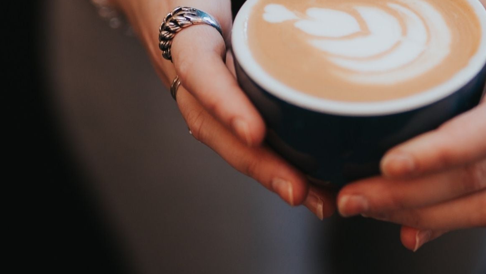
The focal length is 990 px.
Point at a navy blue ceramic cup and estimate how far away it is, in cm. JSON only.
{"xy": [352, 125], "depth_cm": 32.9}
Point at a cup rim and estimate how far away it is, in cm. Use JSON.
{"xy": [359, 106], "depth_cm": 32.8}
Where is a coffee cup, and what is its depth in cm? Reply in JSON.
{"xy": [357, 60], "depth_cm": 35.8}
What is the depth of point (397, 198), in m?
0.341
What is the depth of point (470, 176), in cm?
34.2
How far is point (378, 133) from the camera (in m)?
0.332
